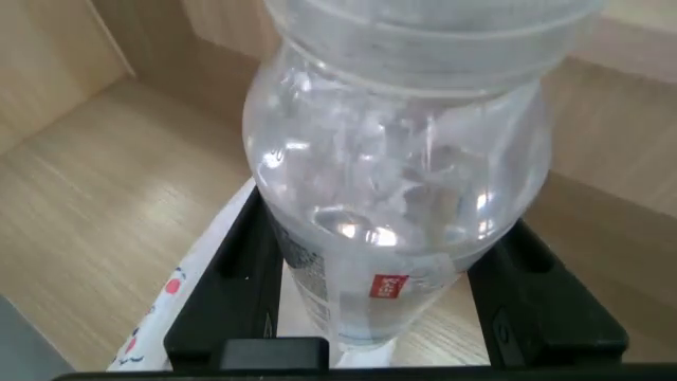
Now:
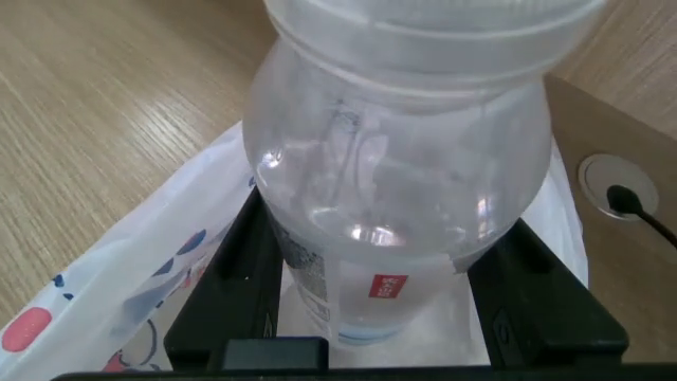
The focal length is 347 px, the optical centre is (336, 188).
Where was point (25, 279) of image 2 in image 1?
[122, 300]
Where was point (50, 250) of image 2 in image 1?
[131, 281]
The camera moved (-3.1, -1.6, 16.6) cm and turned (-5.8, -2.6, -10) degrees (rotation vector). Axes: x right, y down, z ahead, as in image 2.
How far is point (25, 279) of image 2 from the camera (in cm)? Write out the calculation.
Same point in image 1: (122, 300)
Lens distortion: small
With the camera's turn undone = (122, 300) rotated by (5.8, 2.6, 10) degrees = (135, 225)
Shift in x = 135 - 25 = 110 px
Pixels from centre = 135 - 336 = -201 px
Depth = (focal length * move right - pixels from centre * move ahead) / shift = (347 * (-3.1) - (-201) * 16.6) / 110 = (-1075.7 - (-3336.6)) / 110 = 2260.9 / 110 = 20.6 cm
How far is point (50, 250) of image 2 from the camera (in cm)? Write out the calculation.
Same point in image 1: (131, 281)
Lens distortion: small
With the camera's turn undone = (131, 281) rotated by (5.8, 2.6, 10) degrees = (145, 209)
Shift in x = 145 - 50 = 95 px
Pixels from centre = 145 - 336 = -191 px
Depth = (focal length * move right - pixels from centre * move ahead) / shift = (347 * (-3.1) - (-191) * 16.6) / 95 = (-1075.7 - (-3170.6)) / 95 = 2094.9 / 95 = 22.1 cm
